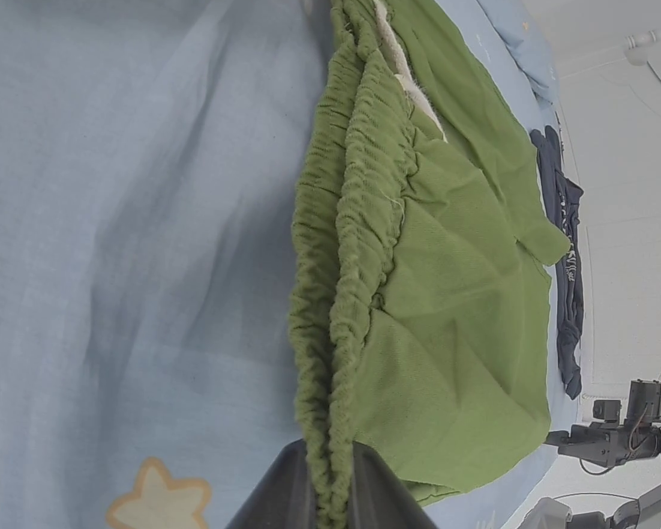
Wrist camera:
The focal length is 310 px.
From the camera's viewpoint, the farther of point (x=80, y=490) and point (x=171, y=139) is point (x=171, y=139).
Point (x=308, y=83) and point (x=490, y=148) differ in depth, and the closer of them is point (x=308, y=83).
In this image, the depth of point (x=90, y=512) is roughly 61 millimetres.
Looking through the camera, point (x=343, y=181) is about 98 millimetres away.
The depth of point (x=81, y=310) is 72 millimetres.
